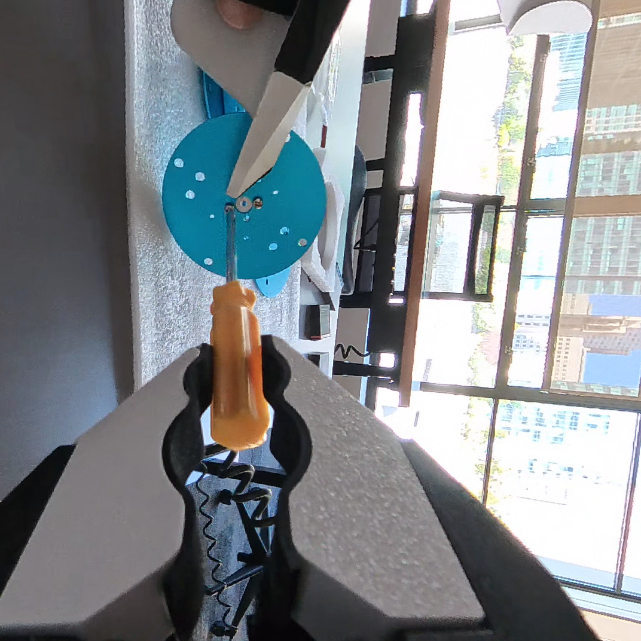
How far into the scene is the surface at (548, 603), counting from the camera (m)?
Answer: 0.067 meters
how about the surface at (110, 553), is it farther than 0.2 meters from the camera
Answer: no
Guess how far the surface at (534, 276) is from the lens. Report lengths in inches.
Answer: 138.6 inches
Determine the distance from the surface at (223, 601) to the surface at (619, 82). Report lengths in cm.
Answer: 379.9 centimeters
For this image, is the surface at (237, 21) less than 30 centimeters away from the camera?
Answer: yes
